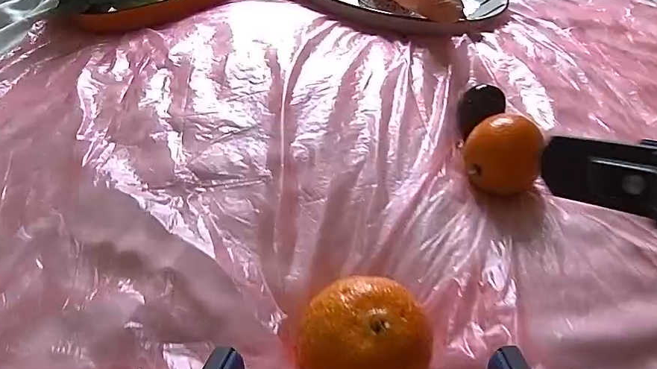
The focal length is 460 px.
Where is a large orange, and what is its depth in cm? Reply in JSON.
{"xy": [365, 341], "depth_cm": 13.7}
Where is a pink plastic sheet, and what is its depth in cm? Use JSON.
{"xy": [133, 203], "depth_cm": 17.1}
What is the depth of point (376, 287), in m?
0.15
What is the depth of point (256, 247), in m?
0.17
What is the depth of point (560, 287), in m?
0.18
